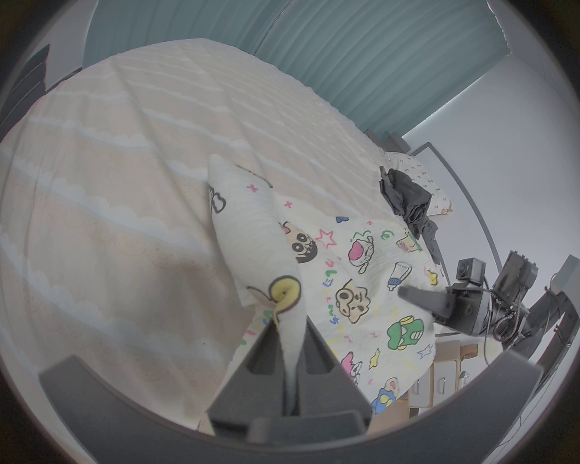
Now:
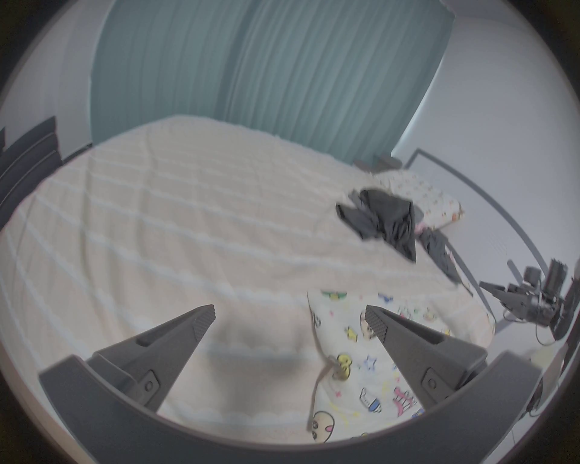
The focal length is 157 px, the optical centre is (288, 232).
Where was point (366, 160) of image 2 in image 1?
[377, 134]
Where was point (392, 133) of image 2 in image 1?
[410, 118]
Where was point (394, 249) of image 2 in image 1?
[407, 225]
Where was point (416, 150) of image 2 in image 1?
[427, 143]
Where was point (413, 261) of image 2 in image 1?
[417, 238]
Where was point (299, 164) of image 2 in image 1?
[341, 128]
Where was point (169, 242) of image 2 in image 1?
[299, 191]
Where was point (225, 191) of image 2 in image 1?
[311, 144]
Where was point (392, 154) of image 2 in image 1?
[403, 137]
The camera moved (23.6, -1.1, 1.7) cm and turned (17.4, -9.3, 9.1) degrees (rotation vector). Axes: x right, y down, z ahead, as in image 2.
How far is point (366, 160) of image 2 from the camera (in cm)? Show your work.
Match in image 1: (377, 134)
Lens distortion: too large to triangulate
Depth by eye: about 158.5 cm
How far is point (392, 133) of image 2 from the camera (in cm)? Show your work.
Match in image 1: (410, 118)
Lens distortion: too large to triangulate
Depth by eye: about 131.2 cm
